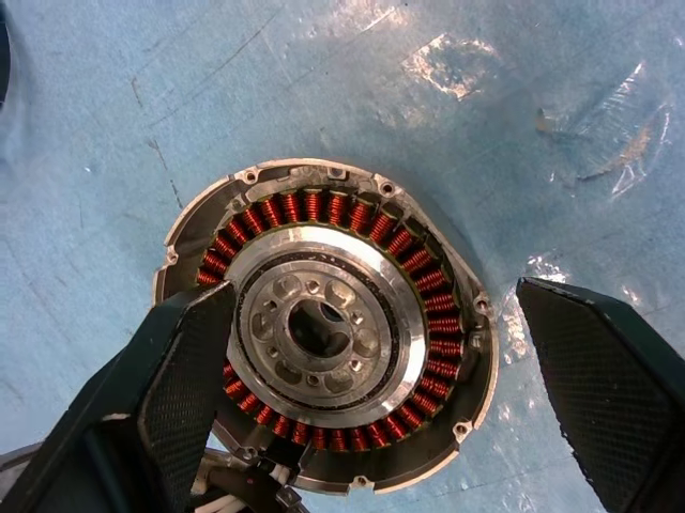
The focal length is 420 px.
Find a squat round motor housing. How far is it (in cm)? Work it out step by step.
Pixel: (360, 363)
Endpoints: (263, 164), (407, 484)
Size in pixels = √((407 − 263)² + (484 − 164)²) = 351 px
Actual size ≈ 9.5 cm
Depth = focal length × actual size ÷ size in pixels = 420 × 9.5 ÷ 351 = 11.4 cm
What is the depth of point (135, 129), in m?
0.143
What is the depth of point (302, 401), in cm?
11.8
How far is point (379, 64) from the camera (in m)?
0.116
